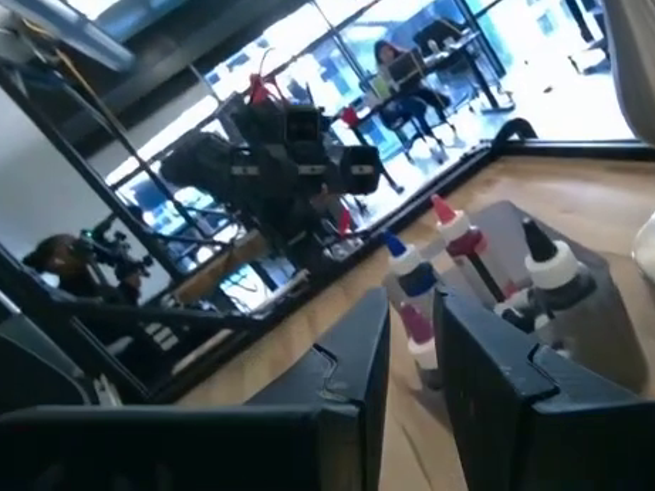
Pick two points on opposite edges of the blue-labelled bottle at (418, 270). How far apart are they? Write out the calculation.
True size ≈ 3.4 cm
Endpoints: (397, 282), (431, 264)
Size in the image = √((431 − 397)² + (282 − 264)²) = 38 px
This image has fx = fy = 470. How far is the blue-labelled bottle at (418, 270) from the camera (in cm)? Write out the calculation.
Depth = focal length × true size ÷ size in the image = 470 × 3.4 ÷ 38 = 42.1 cm
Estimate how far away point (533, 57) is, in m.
4.108
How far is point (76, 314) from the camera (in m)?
0.677
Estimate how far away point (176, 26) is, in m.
3.540
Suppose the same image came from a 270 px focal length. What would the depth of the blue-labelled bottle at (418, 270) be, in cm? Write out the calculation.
Depth = focal length × true size ÷ size in the image = 270 × 3.4 ÷ 38 = 24.2 cm
